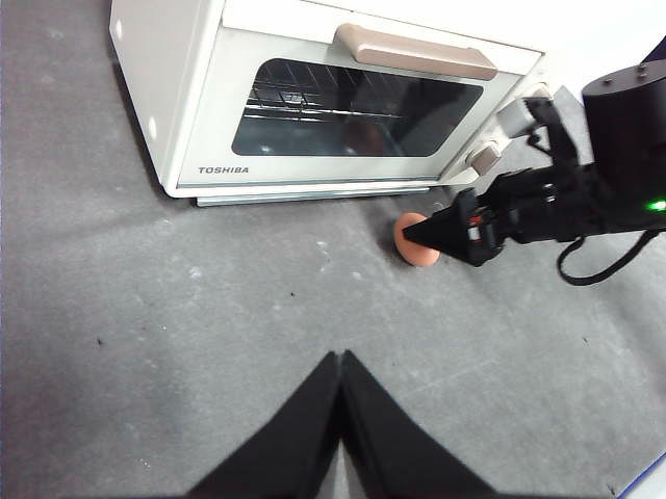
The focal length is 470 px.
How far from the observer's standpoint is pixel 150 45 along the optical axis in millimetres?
352

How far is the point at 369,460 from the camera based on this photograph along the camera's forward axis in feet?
0.238

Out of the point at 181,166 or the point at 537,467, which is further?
the point at 537,467

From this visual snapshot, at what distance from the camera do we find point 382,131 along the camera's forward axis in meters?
0.427

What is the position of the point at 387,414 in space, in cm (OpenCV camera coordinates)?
(0.8, 3.0, 8.5)

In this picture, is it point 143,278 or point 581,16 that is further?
point 581,16

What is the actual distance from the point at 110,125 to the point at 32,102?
0.062m

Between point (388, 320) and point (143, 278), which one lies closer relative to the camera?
point (143, 278)

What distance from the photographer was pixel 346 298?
42.4 cm

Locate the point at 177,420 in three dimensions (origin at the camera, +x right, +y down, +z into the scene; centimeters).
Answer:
(-10.4, 10.9, 30.3)

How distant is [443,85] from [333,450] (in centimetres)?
36.4

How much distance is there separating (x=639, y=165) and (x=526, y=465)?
25.5 centimetres

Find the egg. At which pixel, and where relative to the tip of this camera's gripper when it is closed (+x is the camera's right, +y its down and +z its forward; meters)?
(418, 255), offset (0.076, -0.024, 0.346)

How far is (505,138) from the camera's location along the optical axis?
514 mm

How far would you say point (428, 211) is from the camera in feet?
1.825

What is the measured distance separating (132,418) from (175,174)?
17.3cm

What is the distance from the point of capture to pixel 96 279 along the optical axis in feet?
1.101

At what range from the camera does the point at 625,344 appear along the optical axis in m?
0.567
